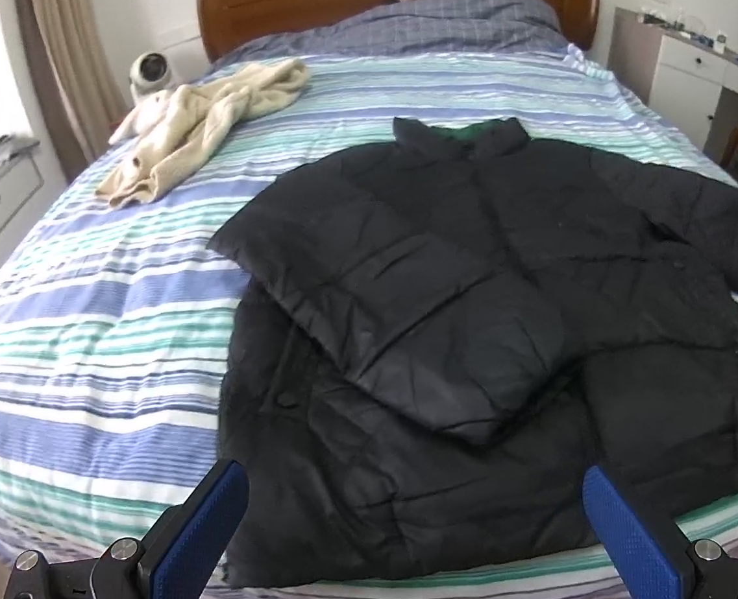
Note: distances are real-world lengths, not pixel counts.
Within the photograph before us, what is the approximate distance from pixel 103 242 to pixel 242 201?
232mm

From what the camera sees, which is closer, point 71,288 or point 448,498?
point 448,498

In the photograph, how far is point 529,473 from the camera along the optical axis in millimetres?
198

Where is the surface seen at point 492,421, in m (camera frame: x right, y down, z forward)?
(0.066, 0.065, 0.201)

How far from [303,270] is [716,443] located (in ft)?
1.150

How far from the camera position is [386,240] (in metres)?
0.363

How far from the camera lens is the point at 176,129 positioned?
69.3 cm

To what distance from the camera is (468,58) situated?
109.9 cm

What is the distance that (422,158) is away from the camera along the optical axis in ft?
1.763

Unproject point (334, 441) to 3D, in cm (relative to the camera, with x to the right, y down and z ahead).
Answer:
(-2.2, 8.6, 23.6)

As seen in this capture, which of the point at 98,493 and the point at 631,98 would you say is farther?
the point at 631,98

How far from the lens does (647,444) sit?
0.196 meters

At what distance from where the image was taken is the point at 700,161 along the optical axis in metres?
0.609

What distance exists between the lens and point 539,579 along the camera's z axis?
7.49 inches

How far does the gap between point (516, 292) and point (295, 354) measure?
0.169 metres

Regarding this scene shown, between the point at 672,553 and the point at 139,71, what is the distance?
7.442 feet

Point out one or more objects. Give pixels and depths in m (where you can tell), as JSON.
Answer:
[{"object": "cream sweater", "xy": [202, 121], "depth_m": 0.746}, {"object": "white desk", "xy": [715, 70]}, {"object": "black puffer jacket", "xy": [481, 323], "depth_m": 0.250}, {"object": "striped bed", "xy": [91, 323], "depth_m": 0.398}]
